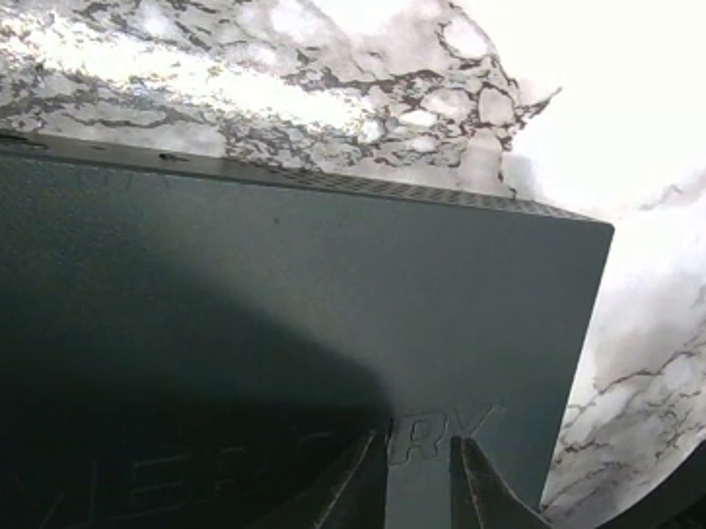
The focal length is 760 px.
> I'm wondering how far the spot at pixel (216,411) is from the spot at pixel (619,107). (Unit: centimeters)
14.3 centimeters
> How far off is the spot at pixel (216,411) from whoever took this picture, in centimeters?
12.5 centimeters
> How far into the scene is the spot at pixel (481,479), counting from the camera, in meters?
0.110 meters
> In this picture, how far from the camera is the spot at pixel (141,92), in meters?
0.132 meters
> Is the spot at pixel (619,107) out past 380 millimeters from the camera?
No
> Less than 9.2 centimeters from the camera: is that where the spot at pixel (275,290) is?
No
